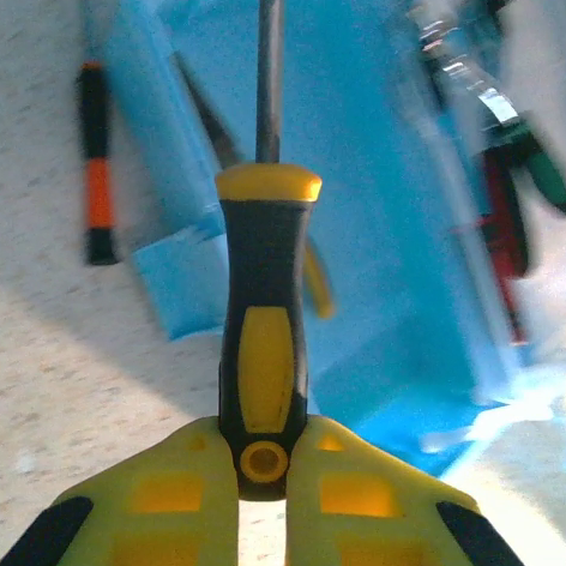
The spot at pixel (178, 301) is 2 cm above the countertop.
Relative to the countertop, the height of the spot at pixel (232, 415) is 15 cm.
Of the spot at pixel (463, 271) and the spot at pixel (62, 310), the spot at pixel (463, 271) is higher.
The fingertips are 14 cm off the countertop.
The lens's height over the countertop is 23 cm.
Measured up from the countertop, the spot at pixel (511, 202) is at 9 cm.
